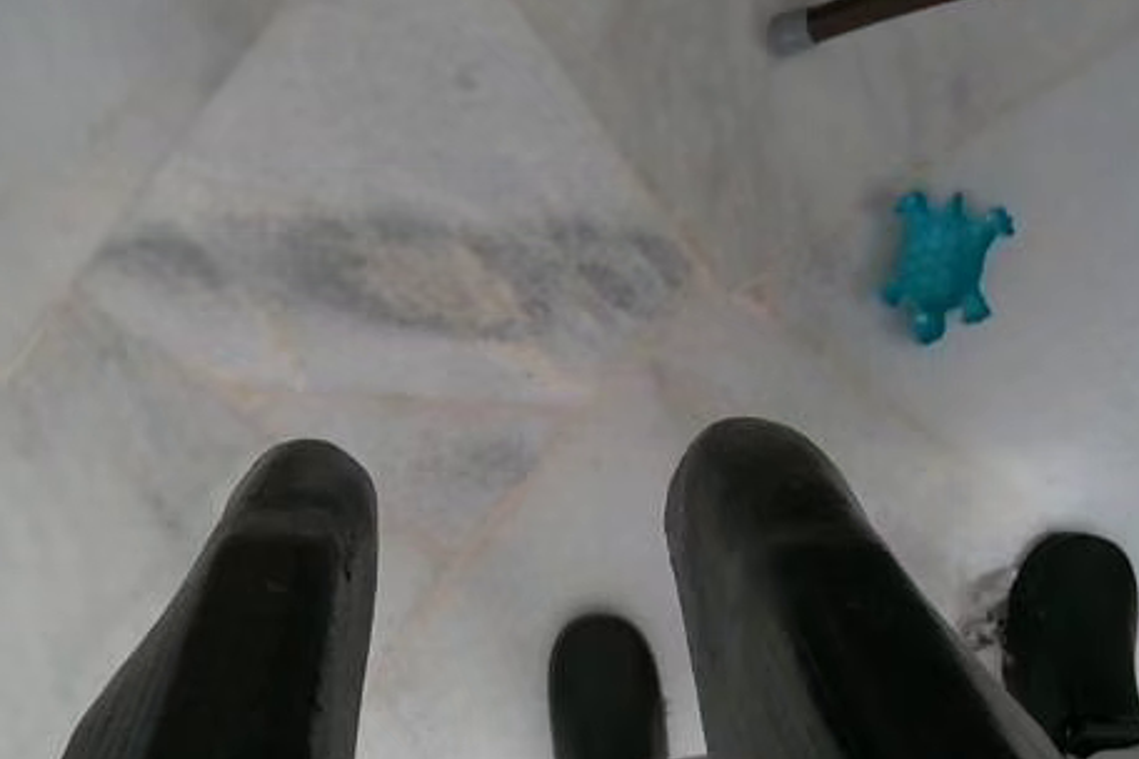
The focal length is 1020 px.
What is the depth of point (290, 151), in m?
0.66
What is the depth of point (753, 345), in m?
0.63
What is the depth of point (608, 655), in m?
0.63
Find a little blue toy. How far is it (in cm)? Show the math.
Position in the image: (942, 260)
Opposite edges: (936, 340), (959, 192)
Span in pixels = √((959 - 936)² + (340 - 192)²) = 150 px
True span ≈ 9.0 cm
Distance from the camera = focal length × true span / span in pixels = 1020 × 9.0 / 150 = 61.2 cm
